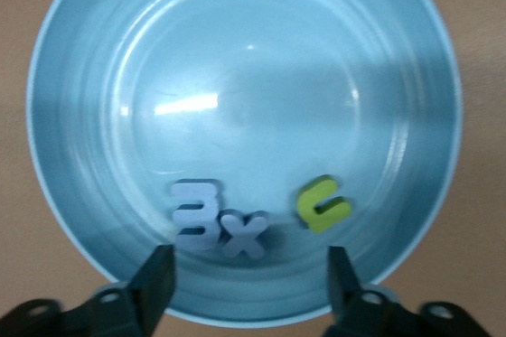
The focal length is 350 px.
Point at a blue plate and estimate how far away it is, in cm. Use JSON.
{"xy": [242, 28], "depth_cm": 17.5}
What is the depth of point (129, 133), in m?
0.18
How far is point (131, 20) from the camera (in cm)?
17.2
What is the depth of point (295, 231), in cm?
18.6
